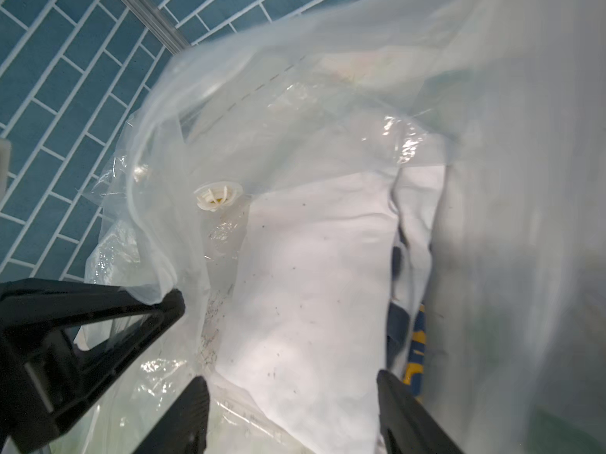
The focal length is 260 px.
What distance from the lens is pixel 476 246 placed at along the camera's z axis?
17.9cm

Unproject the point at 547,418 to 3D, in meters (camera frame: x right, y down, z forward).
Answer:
(0.120, 0.088, 0.132)

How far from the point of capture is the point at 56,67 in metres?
0.46

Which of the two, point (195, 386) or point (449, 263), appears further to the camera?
point (449, 263)

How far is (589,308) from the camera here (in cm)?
14.1

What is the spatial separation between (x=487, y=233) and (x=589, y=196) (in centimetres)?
5.2

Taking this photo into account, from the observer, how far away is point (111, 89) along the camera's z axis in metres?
0.52

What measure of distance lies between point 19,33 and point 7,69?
0.06 meters

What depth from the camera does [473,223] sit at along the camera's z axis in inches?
7.27

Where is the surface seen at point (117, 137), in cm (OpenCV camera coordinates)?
(-39.5, -17.6, 53.6)

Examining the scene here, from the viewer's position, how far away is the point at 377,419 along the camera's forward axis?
15.6 centimetres

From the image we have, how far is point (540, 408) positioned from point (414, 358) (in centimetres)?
5.9

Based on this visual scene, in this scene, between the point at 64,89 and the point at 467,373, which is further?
the point at 64,89

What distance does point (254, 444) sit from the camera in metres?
0.20

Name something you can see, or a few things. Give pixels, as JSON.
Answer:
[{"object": "valve", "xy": [217, 197]}]

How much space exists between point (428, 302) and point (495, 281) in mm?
39

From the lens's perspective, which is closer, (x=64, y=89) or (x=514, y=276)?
(x=514, y=276)

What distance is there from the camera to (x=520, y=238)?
0.17 metres
